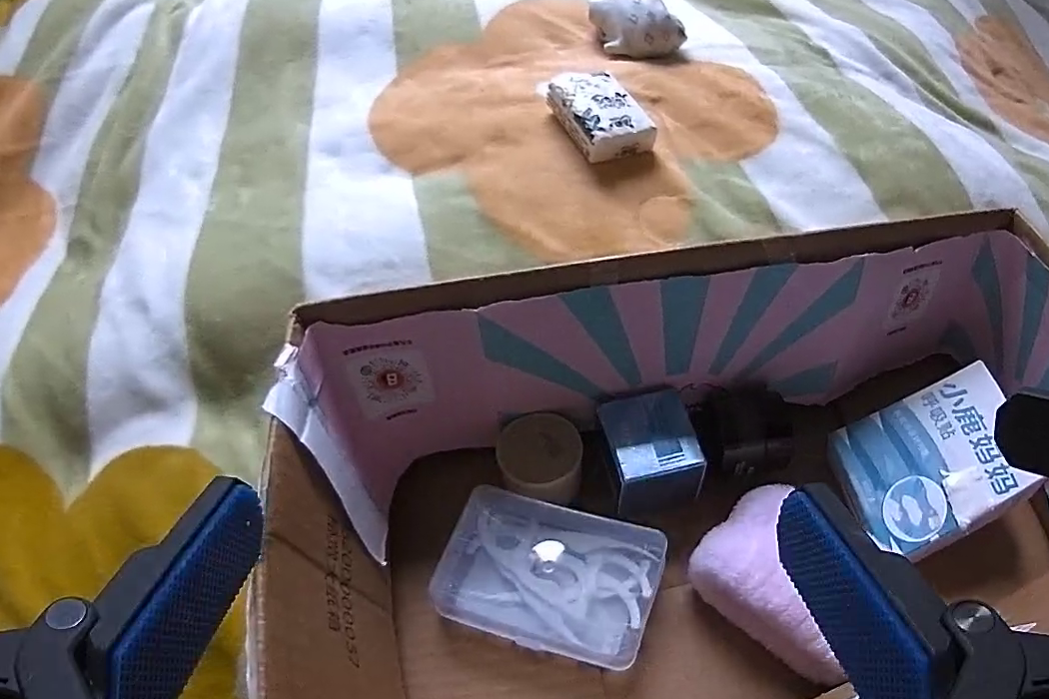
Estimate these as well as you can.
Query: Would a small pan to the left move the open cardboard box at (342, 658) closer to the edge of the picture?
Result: no
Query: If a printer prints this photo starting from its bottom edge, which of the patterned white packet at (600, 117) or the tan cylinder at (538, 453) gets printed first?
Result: the tan cylinder
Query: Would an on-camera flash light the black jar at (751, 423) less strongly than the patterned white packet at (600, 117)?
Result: no
